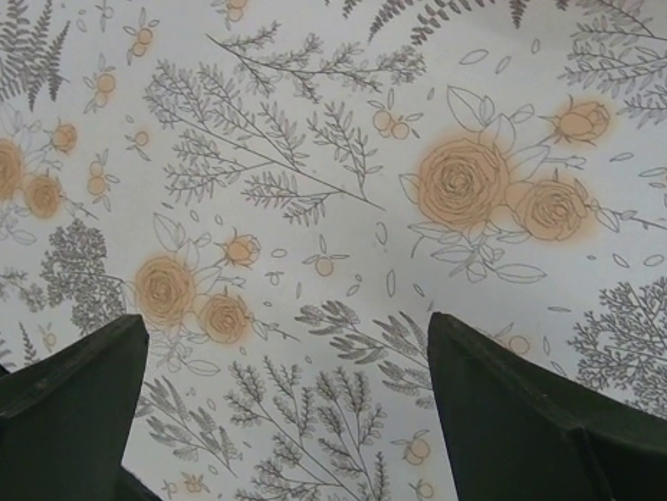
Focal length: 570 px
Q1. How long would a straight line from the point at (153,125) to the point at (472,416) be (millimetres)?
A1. Approximately 261 millimetres.

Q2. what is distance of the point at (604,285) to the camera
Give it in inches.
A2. The depth is 9.8 inches.

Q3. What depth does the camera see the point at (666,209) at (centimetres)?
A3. 24.0 centimetres or so.

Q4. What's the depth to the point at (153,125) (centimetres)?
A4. Roughly 31.5 centimetres from the viewpoint.

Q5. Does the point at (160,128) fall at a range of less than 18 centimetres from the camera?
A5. No.

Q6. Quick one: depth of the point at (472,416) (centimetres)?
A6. The camera is 11.5 centimetres from the point at (472,416).

